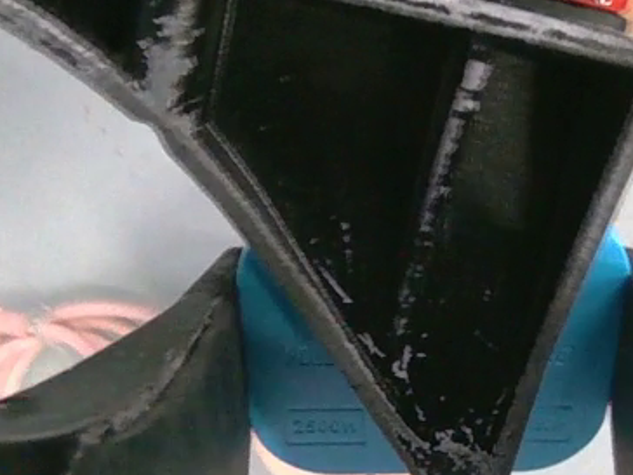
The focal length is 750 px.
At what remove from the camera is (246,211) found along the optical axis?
10.6 centimetres

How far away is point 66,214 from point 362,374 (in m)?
0.345

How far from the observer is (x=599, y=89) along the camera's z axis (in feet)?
0.306

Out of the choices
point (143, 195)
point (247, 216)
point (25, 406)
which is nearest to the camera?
point (25, 406)

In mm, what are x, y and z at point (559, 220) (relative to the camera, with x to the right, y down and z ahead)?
(35, -2, 103)

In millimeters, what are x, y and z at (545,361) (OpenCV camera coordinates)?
(35, 19, 112)

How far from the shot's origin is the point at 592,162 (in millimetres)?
97

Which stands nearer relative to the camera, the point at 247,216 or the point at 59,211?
the point at 247,216

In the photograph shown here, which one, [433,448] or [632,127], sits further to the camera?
[433,448]

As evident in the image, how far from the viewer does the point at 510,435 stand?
11.8 cm

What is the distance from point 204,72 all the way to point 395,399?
0.056 m

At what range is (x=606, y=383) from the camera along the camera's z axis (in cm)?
7.8

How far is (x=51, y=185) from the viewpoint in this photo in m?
0.434

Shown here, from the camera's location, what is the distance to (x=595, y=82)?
3.67 inches

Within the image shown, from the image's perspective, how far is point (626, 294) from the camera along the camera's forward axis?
0.110 m

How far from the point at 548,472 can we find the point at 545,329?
0.273m

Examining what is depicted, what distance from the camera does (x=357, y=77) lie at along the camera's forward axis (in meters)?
0.101

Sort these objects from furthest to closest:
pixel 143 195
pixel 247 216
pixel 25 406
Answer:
pixel 143 195 → pixel 247 216 → pixel 25 406

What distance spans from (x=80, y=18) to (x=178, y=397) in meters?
0.048

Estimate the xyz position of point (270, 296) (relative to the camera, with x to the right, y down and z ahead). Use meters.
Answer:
(-0.006, 0.009, 0.119)

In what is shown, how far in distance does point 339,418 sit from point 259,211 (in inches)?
1.49
